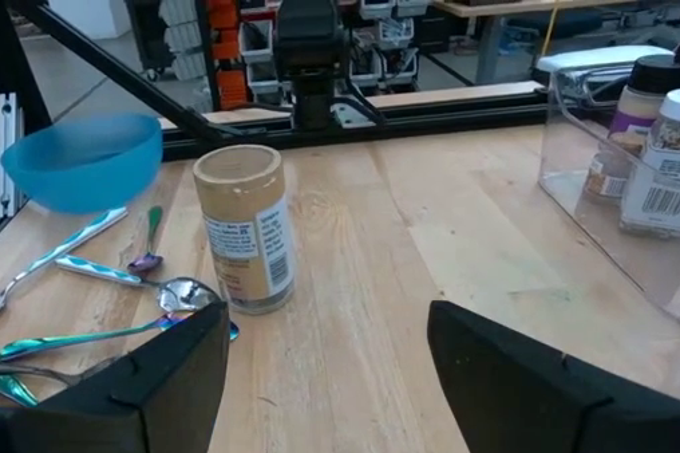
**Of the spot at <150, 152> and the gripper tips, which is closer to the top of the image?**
the spot at <150, 152>

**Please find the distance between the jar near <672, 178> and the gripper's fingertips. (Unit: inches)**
12.8

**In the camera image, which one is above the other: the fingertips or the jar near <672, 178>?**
the jar near <672, 178>

